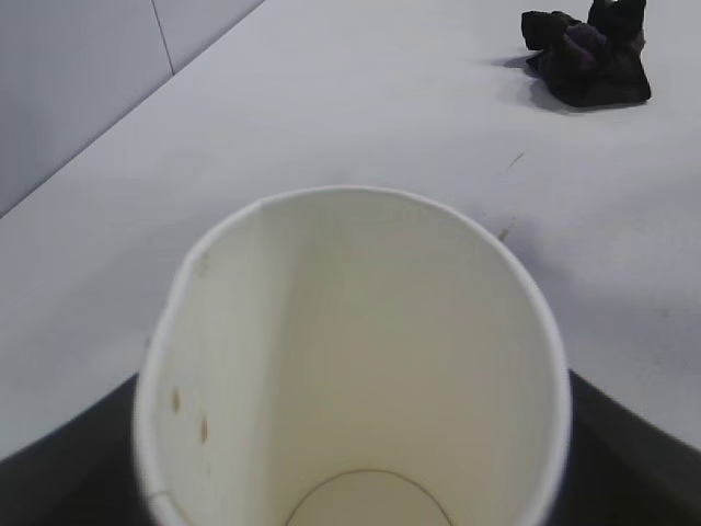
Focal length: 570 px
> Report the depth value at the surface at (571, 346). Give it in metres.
0.237
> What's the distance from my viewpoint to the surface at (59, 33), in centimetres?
32.1
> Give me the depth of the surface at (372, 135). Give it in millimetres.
347
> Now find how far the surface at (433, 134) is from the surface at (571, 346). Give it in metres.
0.159
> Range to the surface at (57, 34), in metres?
0.321
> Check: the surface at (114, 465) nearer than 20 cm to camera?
yes
